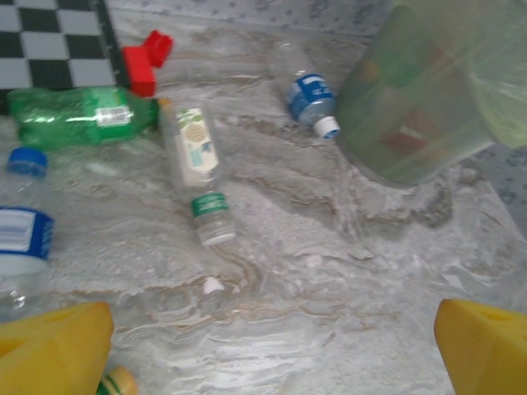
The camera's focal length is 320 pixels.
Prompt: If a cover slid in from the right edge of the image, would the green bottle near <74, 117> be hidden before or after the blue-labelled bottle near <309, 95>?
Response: after

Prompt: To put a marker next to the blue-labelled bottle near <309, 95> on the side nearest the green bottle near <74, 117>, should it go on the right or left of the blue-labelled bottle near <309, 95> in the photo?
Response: left

